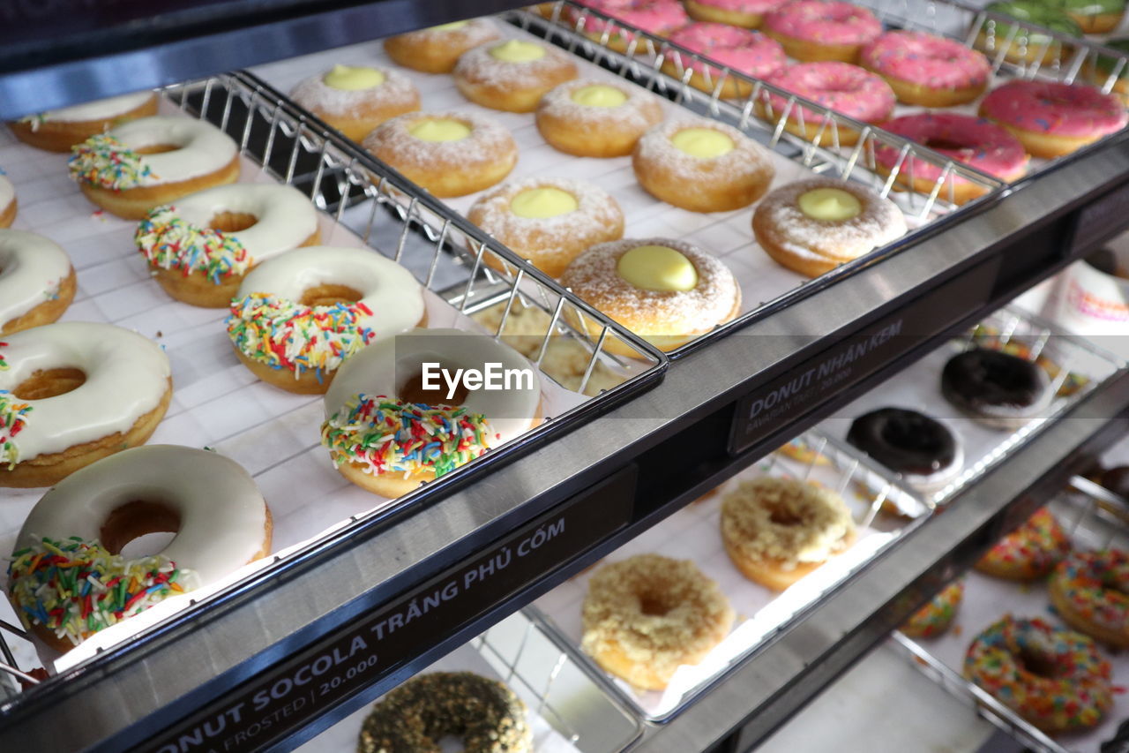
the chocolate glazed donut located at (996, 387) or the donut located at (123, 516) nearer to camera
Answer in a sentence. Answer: For the chocolate glazed donut located at (996, 387) versus the donut located at (123, 516), closer to the camera is the donut.
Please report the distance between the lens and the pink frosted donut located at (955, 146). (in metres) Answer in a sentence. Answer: The pink frosted donut located at (955, 146) has a depth from the camera of 0.817 m.
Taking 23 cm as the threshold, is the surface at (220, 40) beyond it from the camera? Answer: Yes.
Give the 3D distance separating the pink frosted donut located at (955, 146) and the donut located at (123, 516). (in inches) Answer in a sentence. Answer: The Euclidean distance from the pink frosted donut located at (955, 146) to the donut located at (123, 516) measures 20.2 in.
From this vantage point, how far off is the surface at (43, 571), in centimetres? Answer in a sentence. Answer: The camera sees the surface at (43, 571) at a depth of 51.6 cm.
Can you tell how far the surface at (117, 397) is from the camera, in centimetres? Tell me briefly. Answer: The surface at (117, 397) is at a depth of 59.5 cm.
